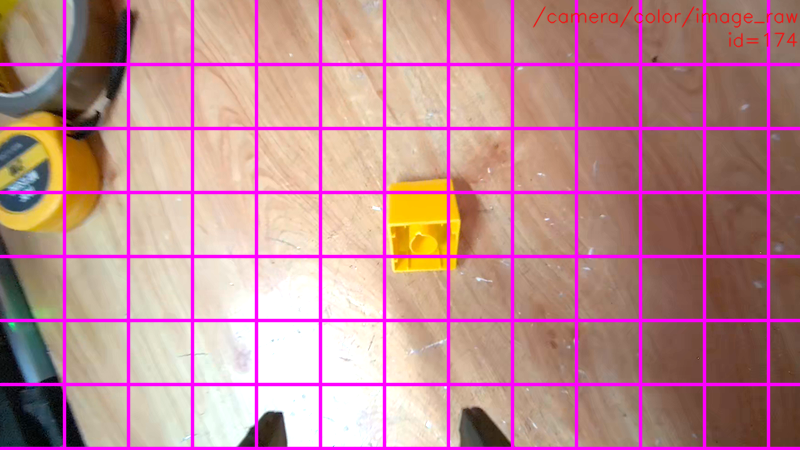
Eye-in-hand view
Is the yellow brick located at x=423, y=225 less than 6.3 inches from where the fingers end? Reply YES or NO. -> YES
